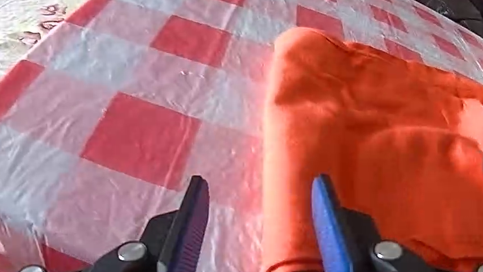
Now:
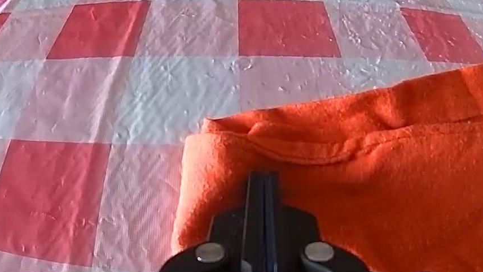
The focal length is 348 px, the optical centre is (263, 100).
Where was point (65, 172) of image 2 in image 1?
[208, 35]
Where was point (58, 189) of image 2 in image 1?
[205, 40]
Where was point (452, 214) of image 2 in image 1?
[388, 103]
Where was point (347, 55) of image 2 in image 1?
hidden
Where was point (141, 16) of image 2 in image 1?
out of view
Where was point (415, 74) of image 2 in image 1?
hidden
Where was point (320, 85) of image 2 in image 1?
hidden
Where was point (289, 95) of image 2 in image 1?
hidden
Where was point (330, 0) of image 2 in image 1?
[345, 22]
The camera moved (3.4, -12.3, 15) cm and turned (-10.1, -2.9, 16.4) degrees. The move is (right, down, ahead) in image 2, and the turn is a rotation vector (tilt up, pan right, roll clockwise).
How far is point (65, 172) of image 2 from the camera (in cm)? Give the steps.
Same point in image 1: (208, 35)
Lens distortion: too large to triangulate
Estimated depth ~ 13.2 cm
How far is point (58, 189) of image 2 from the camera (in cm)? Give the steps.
Same point in image 1: (205, 40)
Lens distortion: too large to triangulate
Estimated depth ~ 12.7 cm
